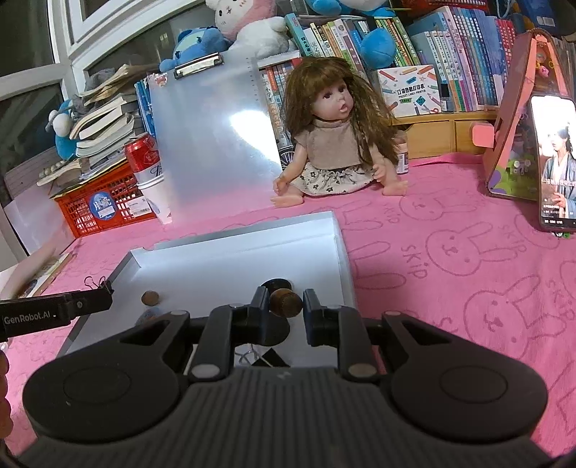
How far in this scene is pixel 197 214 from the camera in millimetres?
476

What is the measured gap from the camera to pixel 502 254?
0.218 meters

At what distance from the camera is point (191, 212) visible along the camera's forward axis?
1.564 feet

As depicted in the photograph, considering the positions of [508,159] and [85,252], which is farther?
[85,252]

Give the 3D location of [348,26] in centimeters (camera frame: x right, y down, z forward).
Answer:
(12.8, -40.7, 41.7)

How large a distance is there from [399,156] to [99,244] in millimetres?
662

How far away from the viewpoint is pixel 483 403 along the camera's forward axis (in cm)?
3.6

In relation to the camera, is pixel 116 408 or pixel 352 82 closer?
pixel 116 408

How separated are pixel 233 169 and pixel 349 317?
418 millimetres

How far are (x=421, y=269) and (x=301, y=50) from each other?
44.6 centimetres

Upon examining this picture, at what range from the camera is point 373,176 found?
0.403 metres

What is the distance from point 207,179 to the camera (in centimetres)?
47.0

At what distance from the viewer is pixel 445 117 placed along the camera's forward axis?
0.417m

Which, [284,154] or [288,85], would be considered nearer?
[288,85]

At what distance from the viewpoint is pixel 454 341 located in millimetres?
61

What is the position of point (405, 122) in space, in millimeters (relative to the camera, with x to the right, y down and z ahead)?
(226, -198, 437)

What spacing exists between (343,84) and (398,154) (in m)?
0.151

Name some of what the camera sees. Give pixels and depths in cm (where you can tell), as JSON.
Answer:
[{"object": "brown nut", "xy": [150, 298], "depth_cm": 28.2}, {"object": "black cap", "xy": [277, 284]}]
